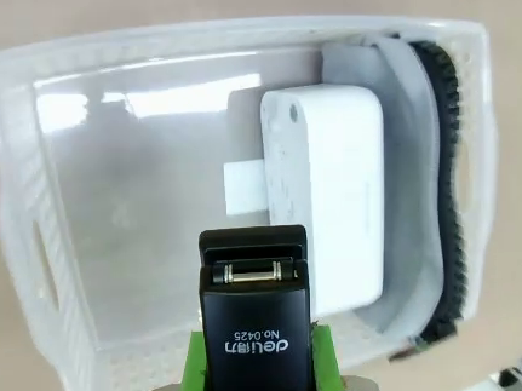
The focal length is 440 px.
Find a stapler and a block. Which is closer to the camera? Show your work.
Stapler: at (254, 329), depth ≈ 11.4 cm
Block: at (325, 196), depth ≈ 22.7 cm
Comparison: 11.4 < 22.7
Closer: stapler
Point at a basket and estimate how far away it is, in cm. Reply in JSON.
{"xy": [21, 245], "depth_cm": 18.9}
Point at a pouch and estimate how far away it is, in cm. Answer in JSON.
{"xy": [409, 76], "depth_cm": 20.8}
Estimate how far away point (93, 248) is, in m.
0.272
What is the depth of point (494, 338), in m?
0.458
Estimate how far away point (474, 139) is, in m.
0.257
